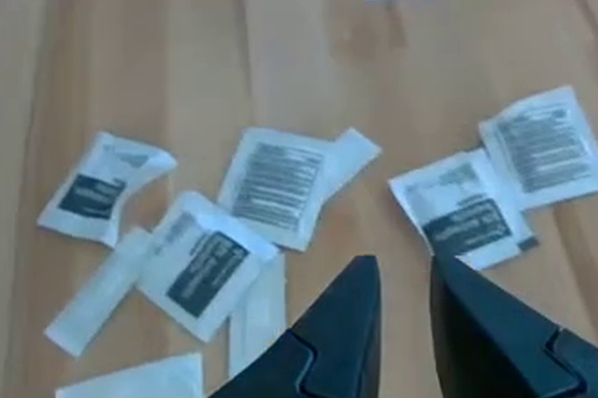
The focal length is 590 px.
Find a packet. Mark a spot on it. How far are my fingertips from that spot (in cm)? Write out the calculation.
Where the fingertips would meet: at (418, 286), depth ≈ 10.9 cm
Packet: at (121, 164), depth ≈ 29.5 cm
Forward = object depth - fingertip depth = 29.5 - 10.9 = 18.6 cm
Right of the fingertips ≈ -13.1 cm
Down from the fingertips ≈ -3.0 cm
Straight-line distance = √(forward² + right² + down²) = √(18.6² + (-13.1)² + (-3.0)²) = 22.9 cm
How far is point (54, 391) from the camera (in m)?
0.244
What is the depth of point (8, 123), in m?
0.316
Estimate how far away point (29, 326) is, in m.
0.259
